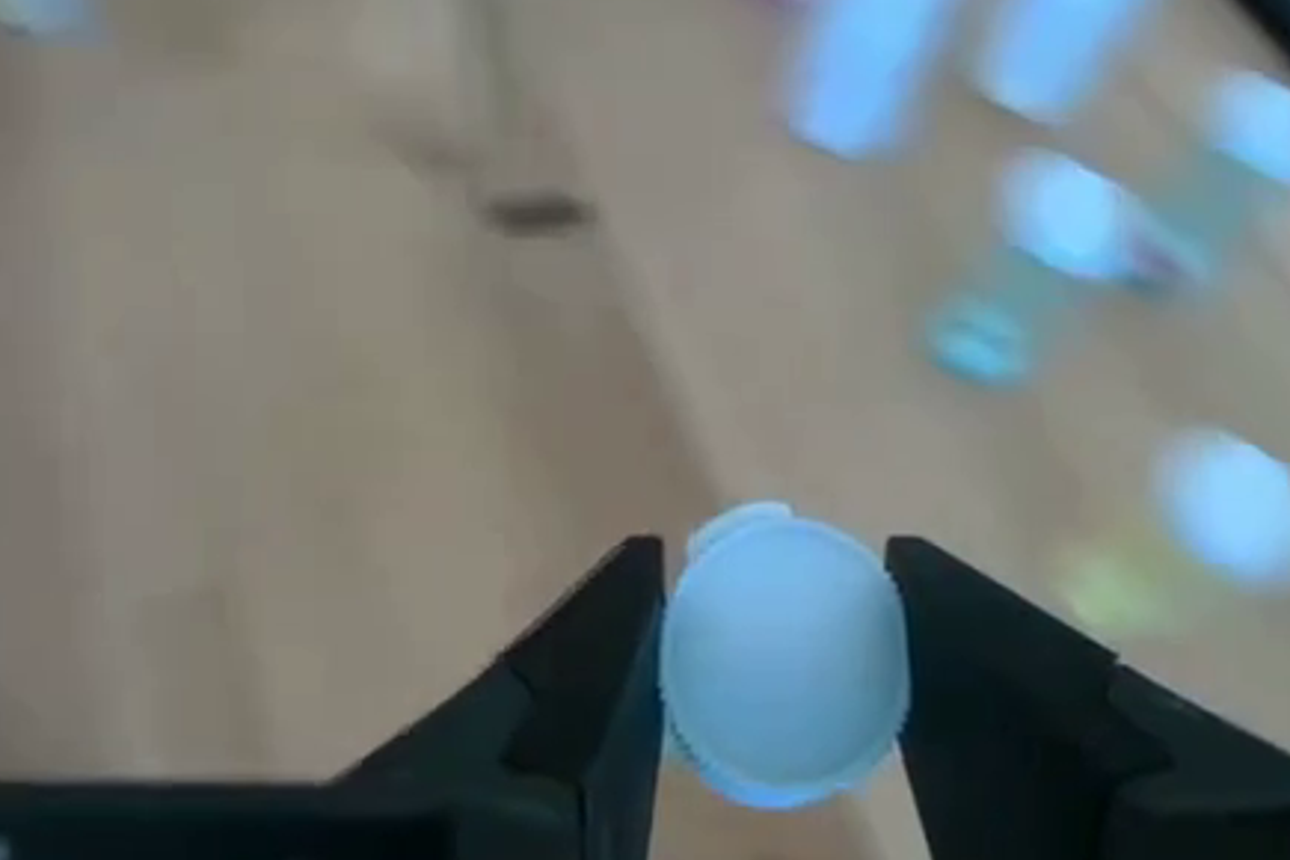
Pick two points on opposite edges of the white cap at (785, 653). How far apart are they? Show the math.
Real span ≈ 2.9 cm
Edge pixels: (785, 505), (785, 808)
Span in pixels = 808 − 505 = 303 px
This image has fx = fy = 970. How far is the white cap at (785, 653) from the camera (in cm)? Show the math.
Depth = focal length × real span ÷ span in pixels = 970 × 2.9 ÷ 303 = 9.3 cm
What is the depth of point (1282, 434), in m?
0.263
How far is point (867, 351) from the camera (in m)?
0.259
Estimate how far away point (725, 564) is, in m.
0.096
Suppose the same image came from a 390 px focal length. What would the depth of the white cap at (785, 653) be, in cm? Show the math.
Depth = focal length × real span ÷ span in pixels = 390 × 2.9 ÷ 303 = 3.7 cm
